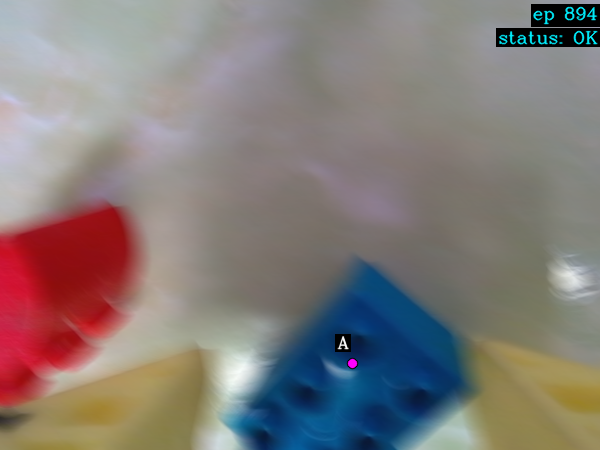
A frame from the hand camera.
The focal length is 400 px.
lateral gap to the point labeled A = Right 0.003 meters
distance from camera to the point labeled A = 0.082 meters
